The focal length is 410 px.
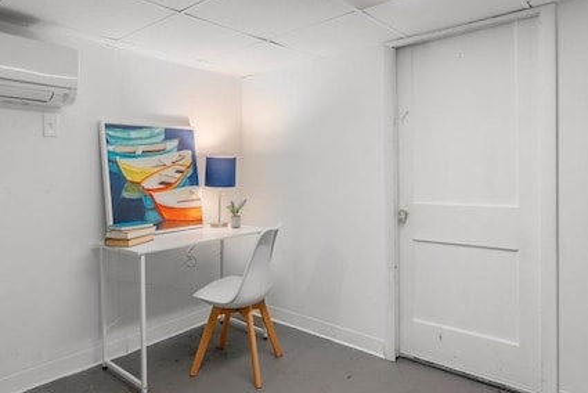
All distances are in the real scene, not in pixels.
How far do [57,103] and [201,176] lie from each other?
134cm

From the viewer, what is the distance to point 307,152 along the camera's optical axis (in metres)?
3.33

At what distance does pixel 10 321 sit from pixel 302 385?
1.79 meters

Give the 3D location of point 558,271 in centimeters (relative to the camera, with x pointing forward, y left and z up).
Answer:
(235, -143, -40)

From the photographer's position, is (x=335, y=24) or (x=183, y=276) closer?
(x=335, y=24)

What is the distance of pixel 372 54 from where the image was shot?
2913 mm

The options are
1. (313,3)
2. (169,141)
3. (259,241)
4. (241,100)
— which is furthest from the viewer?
(241,100)

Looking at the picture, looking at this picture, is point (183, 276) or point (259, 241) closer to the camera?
point (259, 241)

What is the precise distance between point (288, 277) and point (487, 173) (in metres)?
1.76

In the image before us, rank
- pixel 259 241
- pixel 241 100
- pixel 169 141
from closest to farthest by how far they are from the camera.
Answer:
pixel 259 241
pixel 169 141
pixel 241 100

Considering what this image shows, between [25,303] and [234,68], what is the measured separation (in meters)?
2.31

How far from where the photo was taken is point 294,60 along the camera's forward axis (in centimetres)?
323

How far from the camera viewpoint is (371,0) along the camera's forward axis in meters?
2.14

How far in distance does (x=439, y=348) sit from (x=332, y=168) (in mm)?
1440

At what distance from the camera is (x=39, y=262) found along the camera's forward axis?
8.00 feet

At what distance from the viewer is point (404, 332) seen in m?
3.02

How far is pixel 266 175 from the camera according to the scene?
142 inches

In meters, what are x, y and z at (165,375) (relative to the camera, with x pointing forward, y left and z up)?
(2.65, 0.84, -1.15)

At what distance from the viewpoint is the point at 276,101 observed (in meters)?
3.50

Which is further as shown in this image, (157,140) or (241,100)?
(241,100)

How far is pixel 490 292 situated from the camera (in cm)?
264

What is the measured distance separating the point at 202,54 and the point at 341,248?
1.82 meters

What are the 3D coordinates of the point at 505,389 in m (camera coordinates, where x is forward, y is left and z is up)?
(2.60, -1.25, -1.14)
